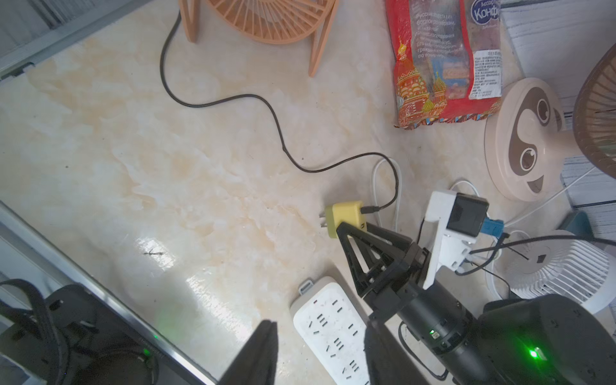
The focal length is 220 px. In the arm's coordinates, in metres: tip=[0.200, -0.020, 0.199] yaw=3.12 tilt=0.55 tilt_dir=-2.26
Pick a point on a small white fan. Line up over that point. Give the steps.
Small white fan: at (552, 276)
Going straight down, the gripper lands at: (259, 234)
Offset right in the picture ≈ 0.424 m
Offset up in the picture ≈ -0.073 m
Picture right, in the arm's axes = (cos(yaw), sin(yaw)) = (cos(3.12), sin(3.12)) = (-1.000, 0.022)
Picture up, in the arm's axes = (-sin(yaw), cos(yaw)) = (-0.022, -1.000)
Move = offset right × picture right + offset up × picture up = 0.424 × (-1.000, 0.022) + (-0.073) × (-0.022, -1.000) = (-0.422, 0.082) m
New position = tip + move = (0.200, -0.020) + (-0.422, 0.082) = (-0.222, 0.062) m
Distance to move = √((-0.422)² + 0.082²) = 0.430 m
Lined up before moving (within 0.02 m)? 0.430 ≥ 0.02, so no
